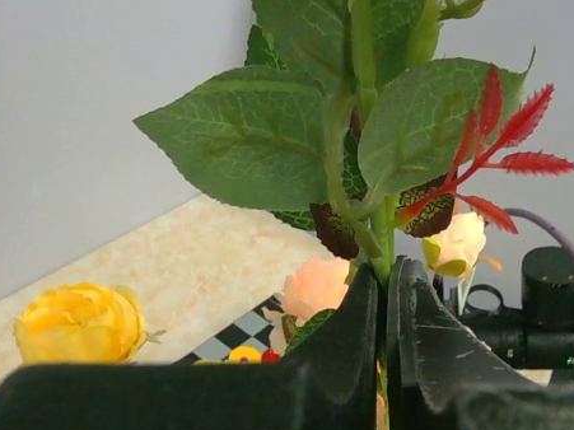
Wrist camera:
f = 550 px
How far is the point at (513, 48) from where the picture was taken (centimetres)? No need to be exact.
75 cm.
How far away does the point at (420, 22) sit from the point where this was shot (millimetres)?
98 mm.
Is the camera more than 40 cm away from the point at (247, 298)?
Yes.
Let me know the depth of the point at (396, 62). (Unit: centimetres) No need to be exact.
10 cm.
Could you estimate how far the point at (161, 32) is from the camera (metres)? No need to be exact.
0.83 m.
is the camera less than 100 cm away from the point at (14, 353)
Yes.
